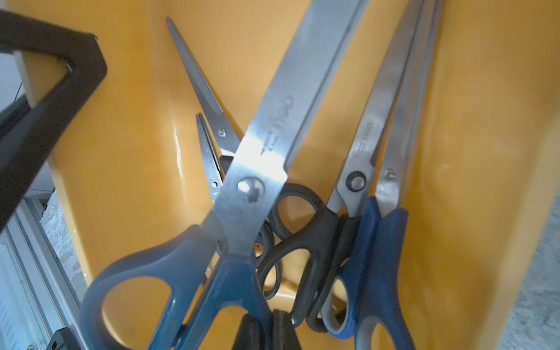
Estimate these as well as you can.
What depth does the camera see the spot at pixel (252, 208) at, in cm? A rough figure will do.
8
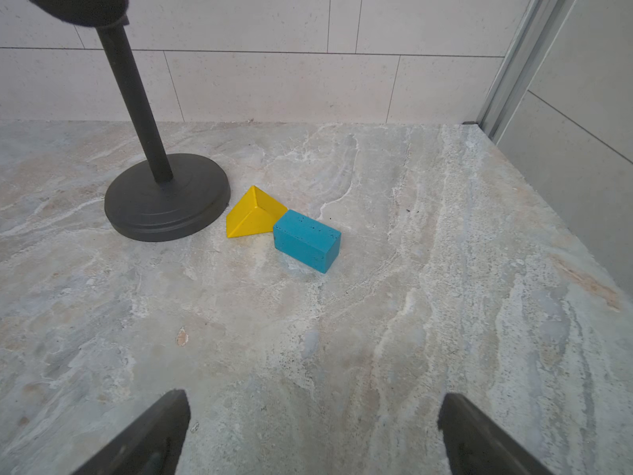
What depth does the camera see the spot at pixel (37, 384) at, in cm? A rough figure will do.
16
